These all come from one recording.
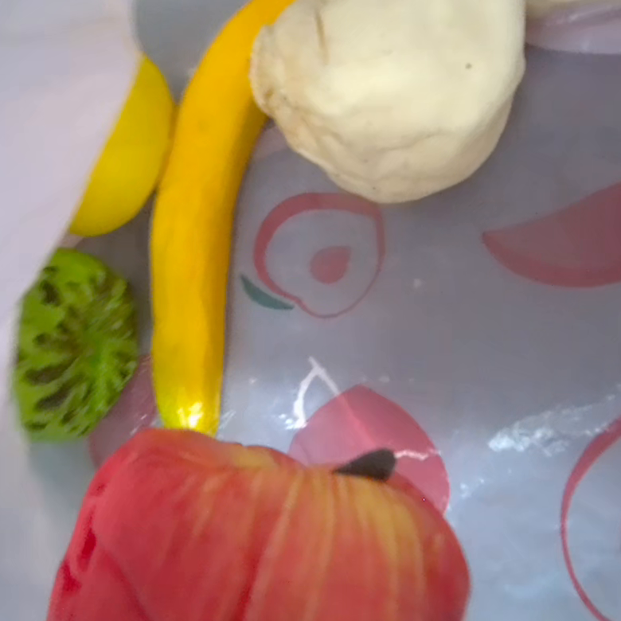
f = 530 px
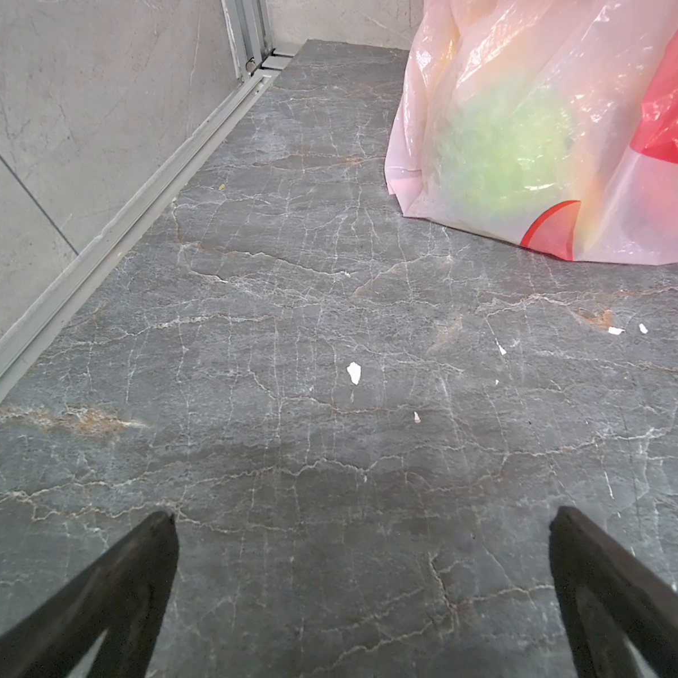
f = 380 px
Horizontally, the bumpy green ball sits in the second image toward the right.
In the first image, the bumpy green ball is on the left.
